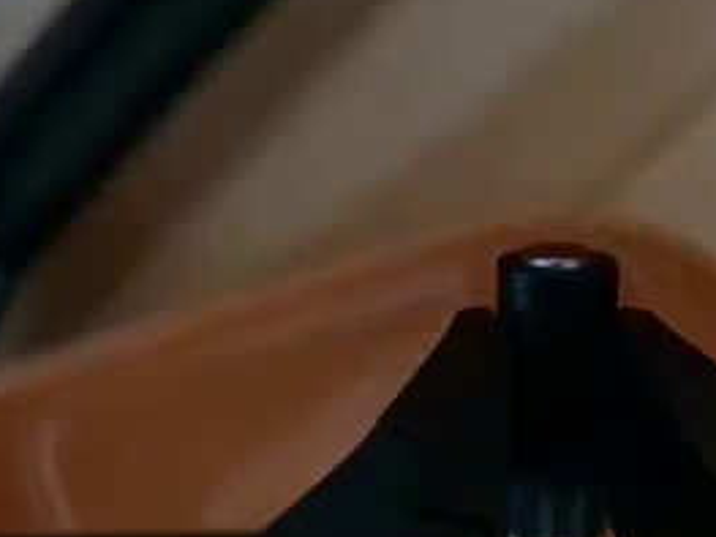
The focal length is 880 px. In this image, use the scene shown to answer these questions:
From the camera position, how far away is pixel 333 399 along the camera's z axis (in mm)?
160

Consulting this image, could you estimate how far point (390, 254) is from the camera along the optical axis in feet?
0.509

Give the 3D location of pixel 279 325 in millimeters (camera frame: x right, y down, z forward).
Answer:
(-13, 10, 157)

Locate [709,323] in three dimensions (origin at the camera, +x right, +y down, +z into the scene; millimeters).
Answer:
(59, 9, 143)

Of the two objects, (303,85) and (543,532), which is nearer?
(543,532)

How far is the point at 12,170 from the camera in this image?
6.36 inches

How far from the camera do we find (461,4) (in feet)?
0.472

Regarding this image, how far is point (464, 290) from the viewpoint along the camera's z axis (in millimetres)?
152

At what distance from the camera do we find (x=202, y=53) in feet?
0.507

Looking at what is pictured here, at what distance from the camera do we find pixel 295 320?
0.157m

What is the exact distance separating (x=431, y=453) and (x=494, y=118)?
0.292 ft

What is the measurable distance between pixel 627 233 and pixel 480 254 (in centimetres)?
2.5

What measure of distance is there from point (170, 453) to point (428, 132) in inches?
2.82

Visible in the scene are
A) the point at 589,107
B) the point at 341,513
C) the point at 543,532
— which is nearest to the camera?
the point at 341,513

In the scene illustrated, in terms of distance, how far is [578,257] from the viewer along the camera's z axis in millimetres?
95

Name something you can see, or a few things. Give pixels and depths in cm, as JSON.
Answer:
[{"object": "orange plastic bin", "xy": [140, 451], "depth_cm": 16.1}, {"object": "small black-and-silver cylindrical battery", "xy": [551, 415], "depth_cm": 9.6}]

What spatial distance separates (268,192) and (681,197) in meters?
0.073

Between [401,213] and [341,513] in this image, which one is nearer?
[341,513]
